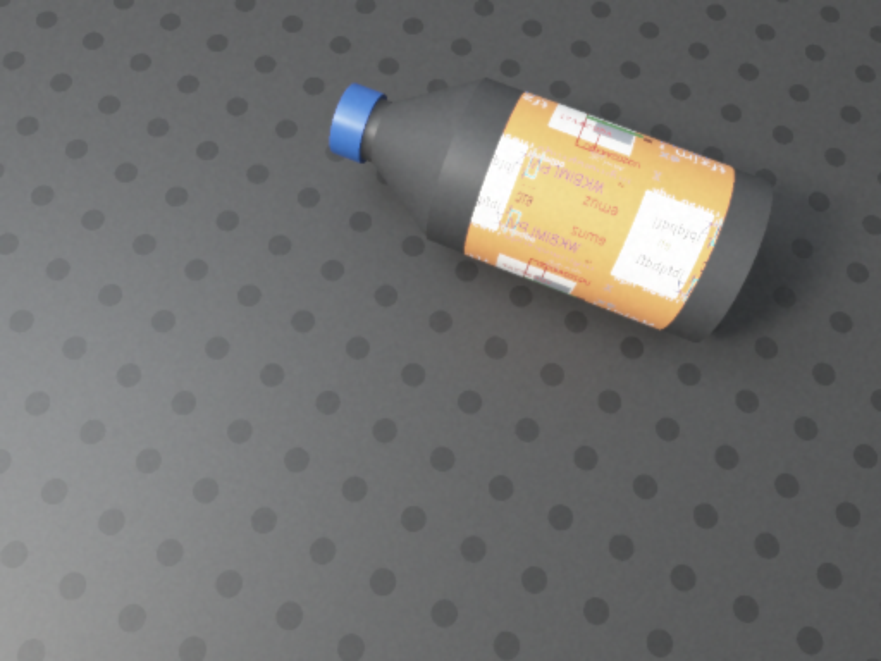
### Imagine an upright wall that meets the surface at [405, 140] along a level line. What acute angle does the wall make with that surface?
47°

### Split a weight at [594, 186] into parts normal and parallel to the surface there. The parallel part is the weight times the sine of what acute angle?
15°

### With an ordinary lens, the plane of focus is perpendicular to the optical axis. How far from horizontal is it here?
18°

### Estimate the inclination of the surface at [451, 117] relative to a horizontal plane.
32°

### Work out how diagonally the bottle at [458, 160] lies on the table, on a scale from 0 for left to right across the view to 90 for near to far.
22°

